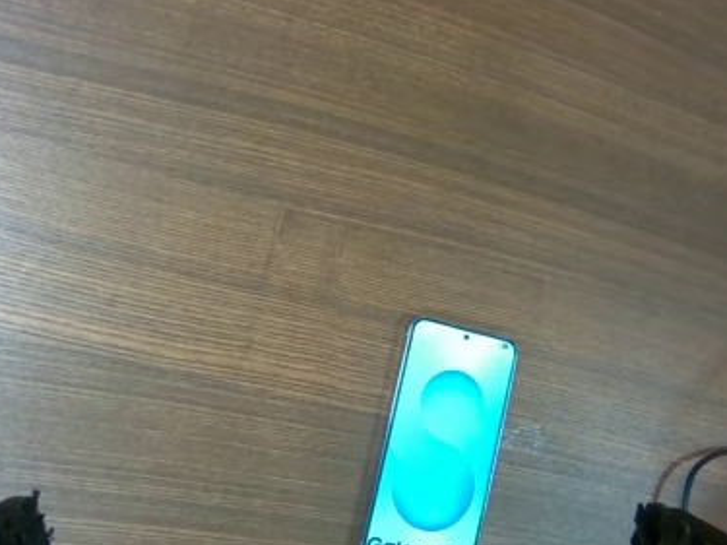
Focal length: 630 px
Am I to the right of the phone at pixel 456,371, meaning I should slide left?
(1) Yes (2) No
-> (2) No
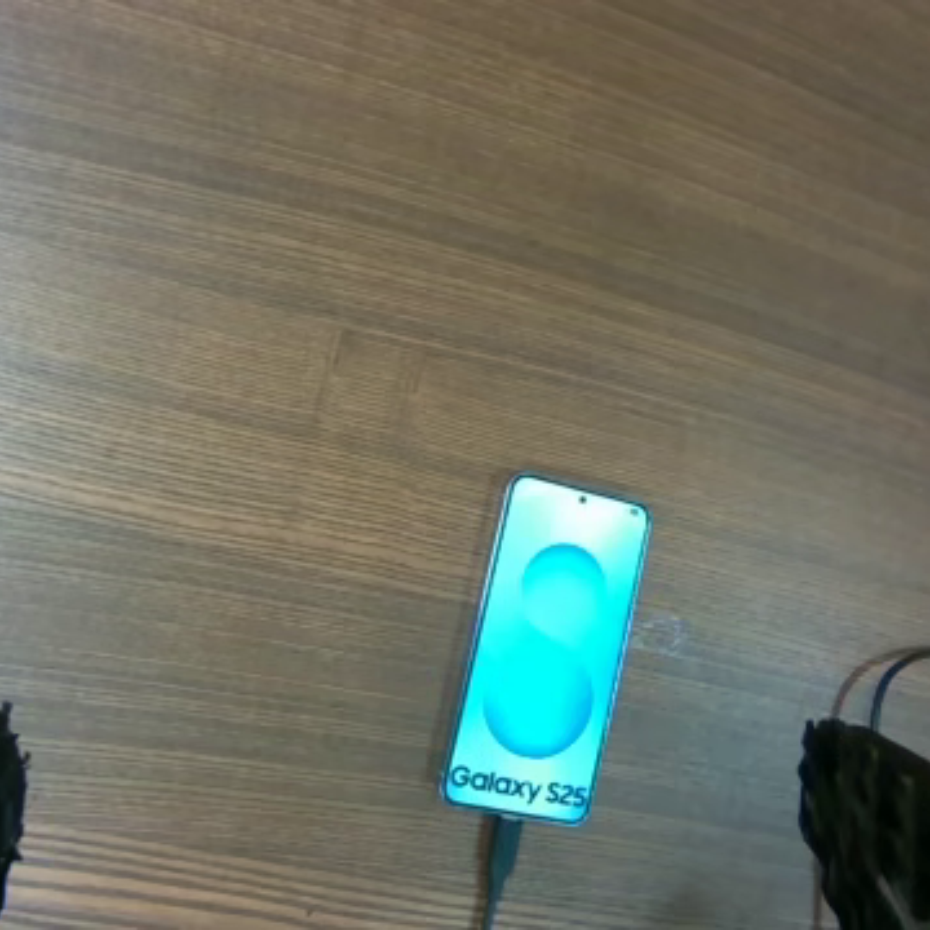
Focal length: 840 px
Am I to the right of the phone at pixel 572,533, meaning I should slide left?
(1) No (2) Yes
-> (1) No
